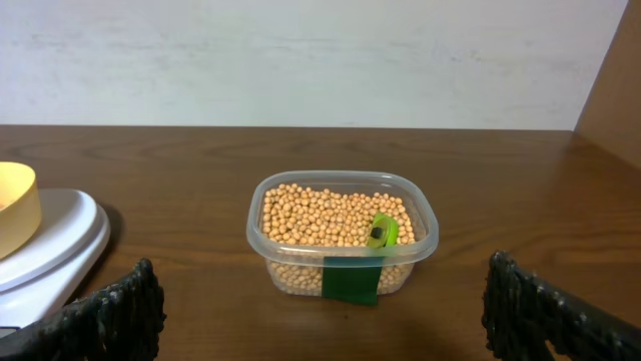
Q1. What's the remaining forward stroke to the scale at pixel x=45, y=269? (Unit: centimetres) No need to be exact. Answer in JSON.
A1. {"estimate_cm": 14}

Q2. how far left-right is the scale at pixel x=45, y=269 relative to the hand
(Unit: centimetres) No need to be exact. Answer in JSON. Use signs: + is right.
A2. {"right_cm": -23}

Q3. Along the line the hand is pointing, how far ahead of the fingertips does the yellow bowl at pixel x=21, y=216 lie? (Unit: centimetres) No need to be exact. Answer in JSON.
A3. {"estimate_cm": 16}

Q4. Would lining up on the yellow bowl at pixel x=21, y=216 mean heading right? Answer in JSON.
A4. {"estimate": false}

